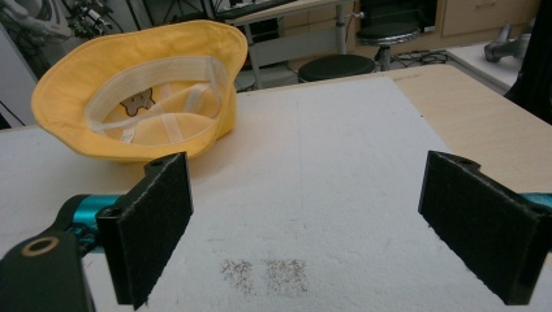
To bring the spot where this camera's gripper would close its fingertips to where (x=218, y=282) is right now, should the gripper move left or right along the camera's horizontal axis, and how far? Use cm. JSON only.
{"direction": "left", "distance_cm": 4.3}

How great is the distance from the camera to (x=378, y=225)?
17.9 cm

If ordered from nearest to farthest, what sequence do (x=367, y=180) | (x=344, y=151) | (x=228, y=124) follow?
1. (x=367, y=180)
2. (x=344, y=151)
3. (x=228, y=124)

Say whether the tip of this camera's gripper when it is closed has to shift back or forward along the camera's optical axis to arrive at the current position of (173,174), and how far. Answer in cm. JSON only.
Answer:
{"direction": "back", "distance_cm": 2.3}

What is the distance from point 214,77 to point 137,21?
303.1cm

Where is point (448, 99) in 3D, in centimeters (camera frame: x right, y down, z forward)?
(20.9, -6.8, 34.0)

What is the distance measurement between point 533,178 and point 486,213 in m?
0.198

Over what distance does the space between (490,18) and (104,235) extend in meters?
3.048

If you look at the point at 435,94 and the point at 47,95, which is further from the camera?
the point at 435,94

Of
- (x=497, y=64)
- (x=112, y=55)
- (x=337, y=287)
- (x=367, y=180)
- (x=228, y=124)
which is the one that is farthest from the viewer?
(x=497, y=64)

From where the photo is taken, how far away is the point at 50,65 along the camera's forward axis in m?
2.550

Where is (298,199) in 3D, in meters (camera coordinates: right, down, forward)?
(0.017, 0.033, 0.212)

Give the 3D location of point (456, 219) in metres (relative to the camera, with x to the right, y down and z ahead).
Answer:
(0.053, 0.019, 0.083)

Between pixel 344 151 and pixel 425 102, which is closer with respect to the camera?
pixel 344 151

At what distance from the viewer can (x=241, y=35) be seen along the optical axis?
31.4 centimetres

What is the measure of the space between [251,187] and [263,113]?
14.4 centimetres

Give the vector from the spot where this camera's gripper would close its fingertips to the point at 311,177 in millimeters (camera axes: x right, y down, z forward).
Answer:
(20, 11, 118)

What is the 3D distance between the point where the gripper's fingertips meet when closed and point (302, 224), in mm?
89

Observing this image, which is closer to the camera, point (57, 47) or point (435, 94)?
point (435, 94)

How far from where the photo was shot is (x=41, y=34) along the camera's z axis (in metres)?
2.253

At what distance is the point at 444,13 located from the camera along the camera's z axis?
2.298 m

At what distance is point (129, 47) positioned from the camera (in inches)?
13.70

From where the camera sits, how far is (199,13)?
2.834 metres

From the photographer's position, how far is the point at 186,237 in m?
0.200

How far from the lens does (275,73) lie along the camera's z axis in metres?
2.629

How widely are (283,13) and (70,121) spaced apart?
127.9cm

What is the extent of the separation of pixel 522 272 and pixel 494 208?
1.5 centimetres
